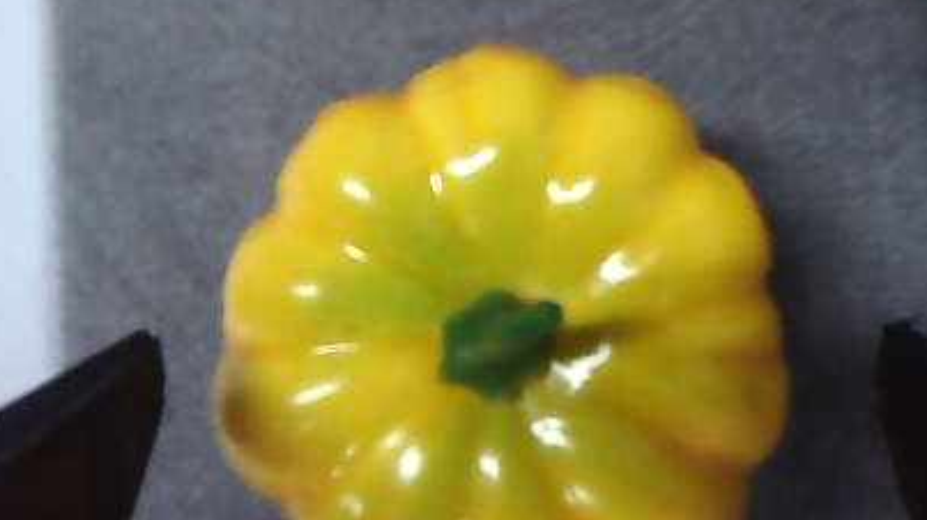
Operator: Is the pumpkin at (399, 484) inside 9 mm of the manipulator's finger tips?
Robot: No
